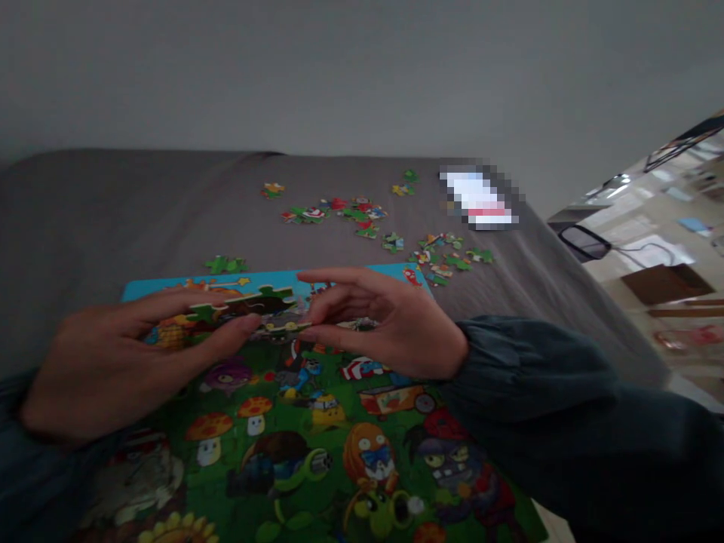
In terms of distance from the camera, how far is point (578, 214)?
4.055 ft

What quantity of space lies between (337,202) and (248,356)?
0.27 m

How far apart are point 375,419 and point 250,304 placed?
0.539 feet

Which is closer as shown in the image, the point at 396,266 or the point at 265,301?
the point at 265,301

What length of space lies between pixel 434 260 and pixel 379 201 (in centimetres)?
14.0

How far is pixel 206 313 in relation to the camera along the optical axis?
0.451 feet

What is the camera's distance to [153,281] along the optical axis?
0.23m

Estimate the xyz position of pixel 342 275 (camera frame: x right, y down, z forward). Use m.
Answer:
(-0.013, 0.003, 0.155)

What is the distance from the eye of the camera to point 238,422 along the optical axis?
6.87 inches

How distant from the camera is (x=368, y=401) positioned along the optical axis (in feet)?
0.66

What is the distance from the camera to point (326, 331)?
164mm

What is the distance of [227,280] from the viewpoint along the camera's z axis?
0.24m

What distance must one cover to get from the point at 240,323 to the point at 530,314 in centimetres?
31.3

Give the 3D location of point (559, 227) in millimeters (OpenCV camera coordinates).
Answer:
(952, -283, 1203)

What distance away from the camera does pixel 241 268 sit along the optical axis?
0.26m

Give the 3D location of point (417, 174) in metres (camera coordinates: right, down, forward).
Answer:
(0.091, -0.214, 0.407)

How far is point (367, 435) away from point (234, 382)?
118mm

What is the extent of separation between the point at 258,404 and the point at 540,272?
38.3 cm

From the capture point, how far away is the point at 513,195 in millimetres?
426
